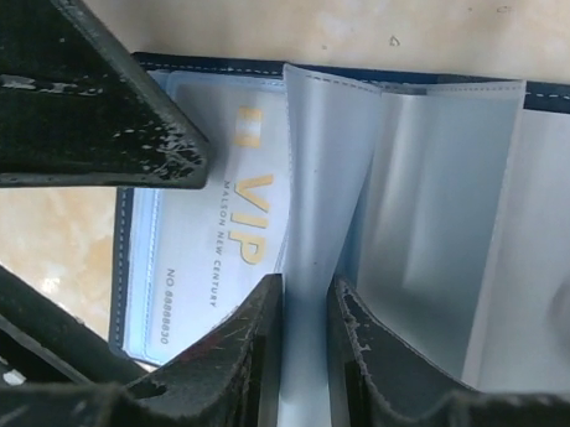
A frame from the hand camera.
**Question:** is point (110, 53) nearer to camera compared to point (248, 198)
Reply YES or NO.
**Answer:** YES

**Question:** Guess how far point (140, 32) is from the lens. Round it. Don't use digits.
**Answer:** eighteen centimetres

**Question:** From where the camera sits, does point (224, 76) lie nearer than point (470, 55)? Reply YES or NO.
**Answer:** NO

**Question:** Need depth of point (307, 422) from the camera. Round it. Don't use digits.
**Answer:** fifteen centimetres

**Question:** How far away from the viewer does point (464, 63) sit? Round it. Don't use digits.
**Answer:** fourteen centimetres

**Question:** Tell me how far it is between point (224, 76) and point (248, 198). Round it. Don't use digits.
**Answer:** four centimetres

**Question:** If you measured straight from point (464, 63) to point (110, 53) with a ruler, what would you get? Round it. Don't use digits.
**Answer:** nine centimetres

